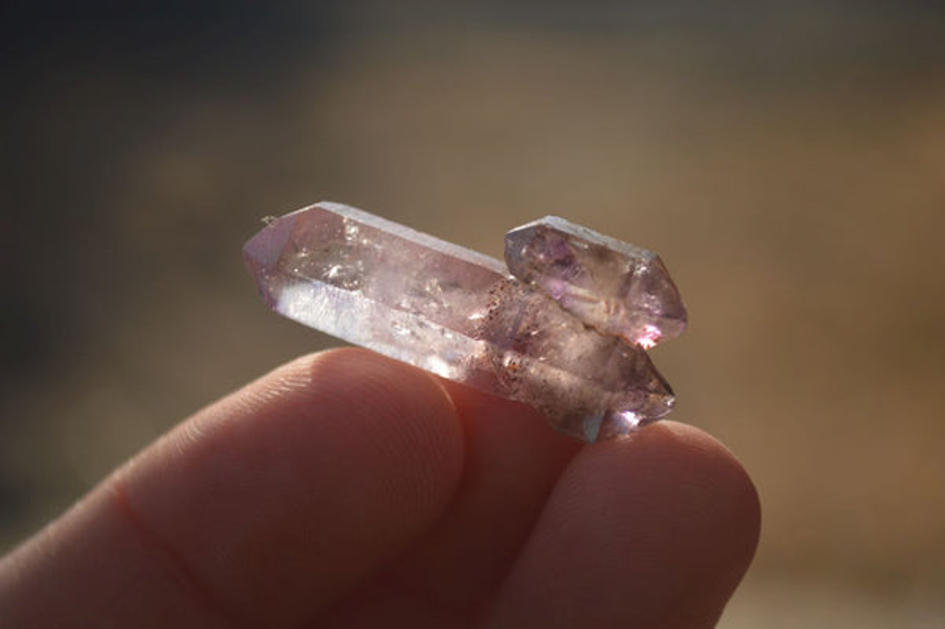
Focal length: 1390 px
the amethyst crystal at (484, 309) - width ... 1.2 centimetres.
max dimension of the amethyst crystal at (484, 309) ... 3.5 centimetres.
